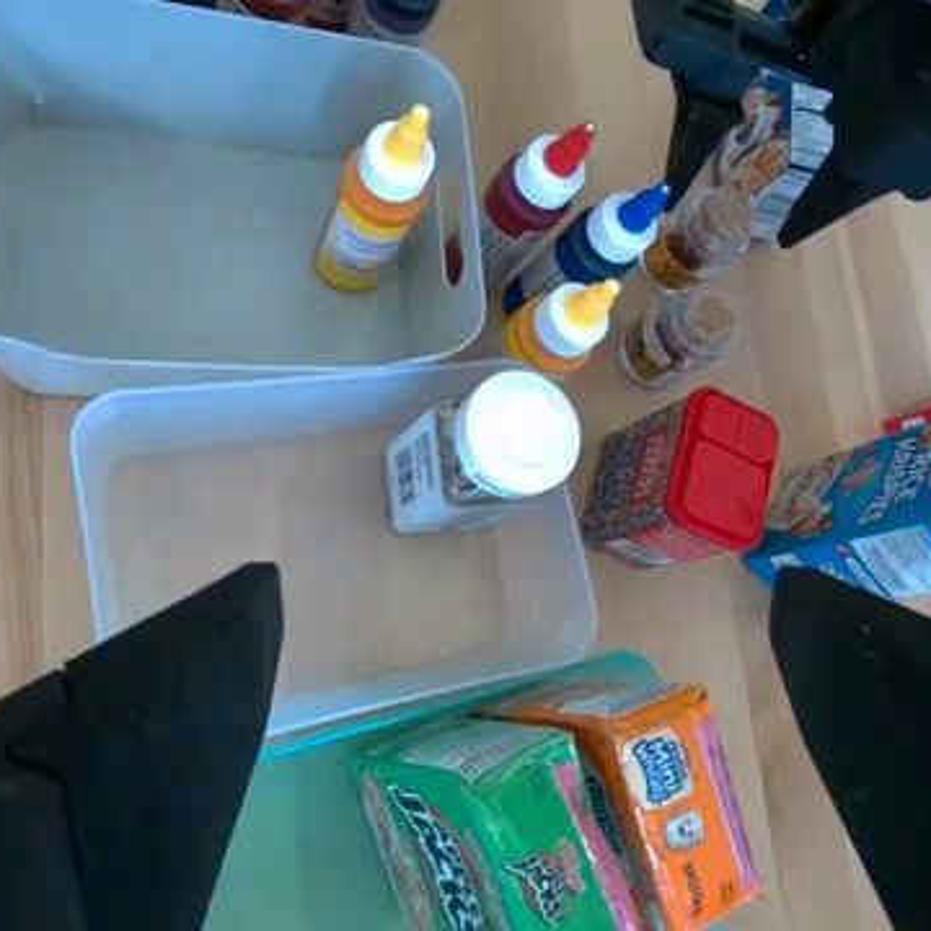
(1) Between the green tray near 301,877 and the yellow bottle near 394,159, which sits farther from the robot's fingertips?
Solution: green tray
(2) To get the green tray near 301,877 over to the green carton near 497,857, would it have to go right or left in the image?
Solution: right
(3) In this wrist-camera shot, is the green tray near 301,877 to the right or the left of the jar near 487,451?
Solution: left
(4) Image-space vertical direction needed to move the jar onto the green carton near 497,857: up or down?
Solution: down
